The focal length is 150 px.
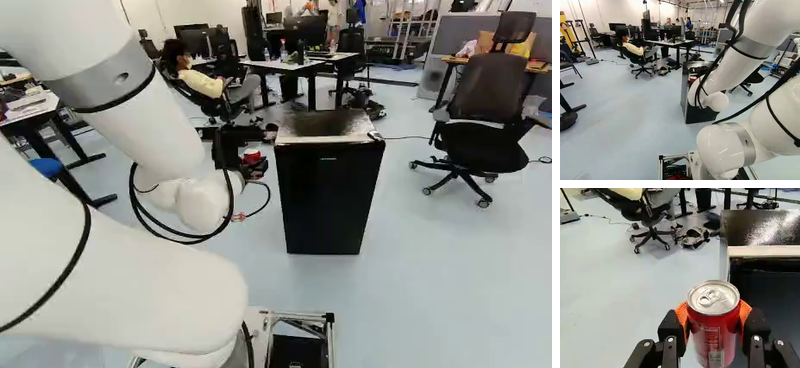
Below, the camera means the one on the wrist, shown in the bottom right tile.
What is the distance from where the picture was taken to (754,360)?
0.318 ft

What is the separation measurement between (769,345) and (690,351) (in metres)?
0.963

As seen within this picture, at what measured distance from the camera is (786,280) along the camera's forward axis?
323 mm

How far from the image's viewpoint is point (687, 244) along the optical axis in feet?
6.431

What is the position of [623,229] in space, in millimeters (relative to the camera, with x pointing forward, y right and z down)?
(2875, -957, -860)

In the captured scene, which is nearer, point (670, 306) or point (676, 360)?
point (676, 360)

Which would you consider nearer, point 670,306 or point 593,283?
point 670,306

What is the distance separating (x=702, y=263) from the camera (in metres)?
1.729

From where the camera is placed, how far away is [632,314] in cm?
131.0

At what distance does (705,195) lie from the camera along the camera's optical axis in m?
3.352

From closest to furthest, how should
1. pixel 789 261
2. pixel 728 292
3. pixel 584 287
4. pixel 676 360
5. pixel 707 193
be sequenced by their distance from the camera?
pixel 676 360 < pixel 728 292 < pixel 789 261 < pixel 584 287 < pixel 707 193

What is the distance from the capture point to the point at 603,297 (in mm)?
1537

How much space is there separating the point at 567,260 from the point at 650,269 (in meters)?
1.173

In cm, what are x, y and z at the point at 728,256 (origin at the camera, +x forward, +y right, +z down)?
(34.9, 12.0, -5.3)

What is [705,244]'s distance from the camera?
2.086m

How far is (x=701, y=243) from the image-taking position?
6.943 ft

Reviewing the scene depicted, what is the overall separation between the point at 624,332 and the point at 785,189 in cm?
597.4

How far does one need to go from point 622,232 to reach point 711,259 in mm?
1721

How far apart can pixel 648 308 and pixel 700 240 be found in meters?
1.143

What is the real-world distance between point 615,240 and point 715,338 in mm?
2661

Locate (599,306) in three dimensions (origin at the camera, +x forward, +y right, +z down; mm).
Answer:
(1450, -677, 247)

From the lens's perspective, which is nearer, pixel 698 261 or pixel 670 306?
pixel 670 306

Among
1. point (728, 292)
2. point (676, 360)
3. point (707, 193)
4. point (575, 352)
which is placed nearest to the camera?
point (676, 360)
